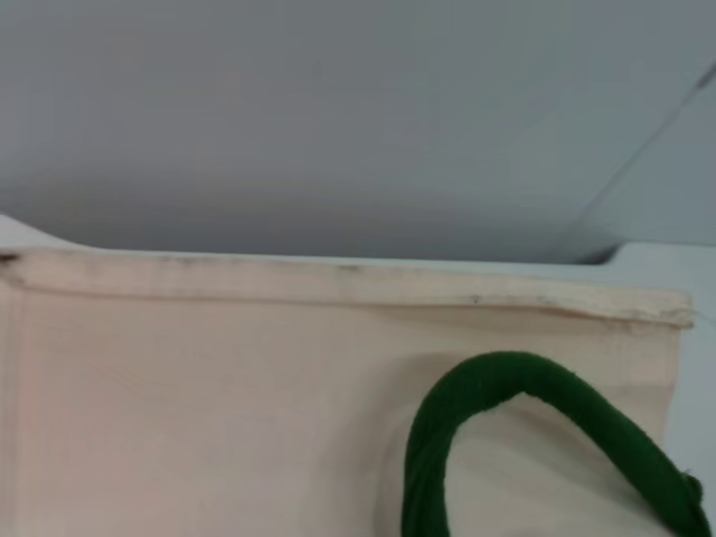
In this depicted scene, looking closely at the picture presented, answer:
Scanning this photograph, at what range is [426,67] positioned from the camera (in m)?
0.36

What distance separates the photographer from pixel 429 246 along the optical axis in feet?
1.69

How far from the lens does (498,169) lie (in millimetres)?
438

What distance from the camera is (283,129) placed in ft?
1.31

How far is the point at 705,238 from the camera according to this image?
51.8 cm

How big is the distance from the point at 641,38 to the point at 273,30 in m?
0.19

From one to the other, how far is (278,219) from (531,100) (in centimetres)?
18.8

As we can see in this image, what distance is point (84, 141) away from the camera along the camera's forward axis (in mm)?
403

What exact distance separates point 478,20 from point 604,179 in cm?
17.1

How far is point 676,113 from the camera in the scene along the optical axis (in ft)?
1.31

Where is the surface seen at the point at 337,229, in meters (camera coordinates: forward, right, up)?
(0.490, -0.010, 0.030)

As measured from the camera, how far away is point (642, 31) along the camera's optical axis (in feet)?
1.14

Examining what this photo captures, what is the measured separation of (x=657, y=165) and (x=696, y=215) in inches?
2.98

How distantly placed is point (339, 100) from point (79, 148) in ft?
0.52

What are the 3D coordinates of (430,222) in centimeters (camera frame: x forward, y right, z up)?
(48.7, 5.7, 3.5)

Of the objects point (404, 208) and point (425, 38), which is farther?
point (404, 208)

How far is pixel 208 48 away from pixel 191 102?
40 mm

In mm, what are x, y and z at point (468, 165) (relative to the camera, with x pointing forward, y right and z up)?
(434, 75, 68)

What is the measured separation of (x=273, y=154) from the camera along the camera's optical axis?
41.8 cm
